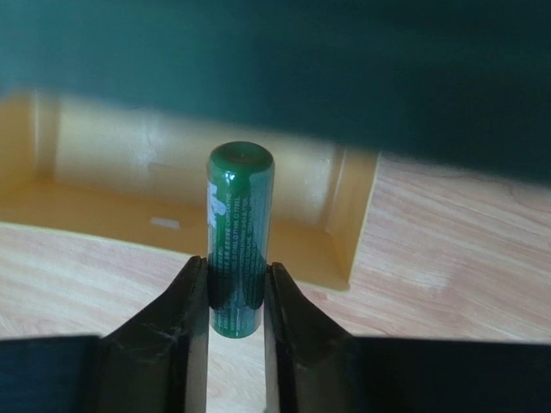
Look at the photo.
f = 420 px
From the fingertips, the distance to the green tube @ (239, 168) comes to 5.2 cm.
